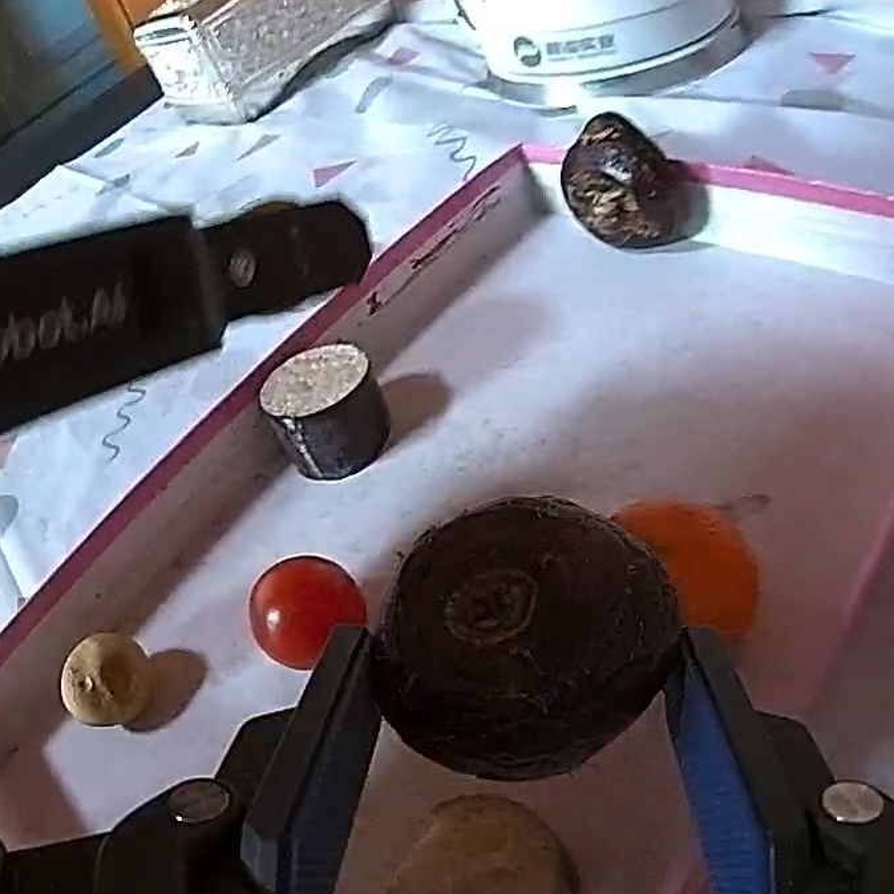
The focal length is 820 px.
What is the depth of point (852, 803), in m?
0.074
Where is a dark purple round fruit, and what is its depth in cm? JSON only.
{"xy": [528, 650], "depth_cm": 10.4}
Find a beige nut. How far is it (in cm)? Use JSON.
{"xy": [105, 676], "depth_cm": 18.9}
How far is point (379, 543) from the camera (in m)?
0.225
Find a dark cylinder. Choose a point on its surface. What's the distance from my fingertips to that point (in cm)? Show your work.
Where the fingertips would meet: pixel (527, 653), depth ≈ 12.9 cm
Dark cylinder: pixel (328, 411), depth ≈ 23.0 cm
Forward = object depth - fingertip depth = 23.0 - 12.9 = 10.1 cm
Right of the fingertips ≈ -5.6 cm
Down from the fingertips ≈ -4.1 cm
Straight-line distance = √(forward² + right² + down²) = √(10.1² + (-5.6)² + (-4.1)²) = 12.3 cm
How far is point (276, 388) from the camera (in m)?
0.242
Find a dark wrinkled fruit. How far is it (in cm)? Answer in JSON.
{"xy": [623, 187], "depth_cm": 26.1}
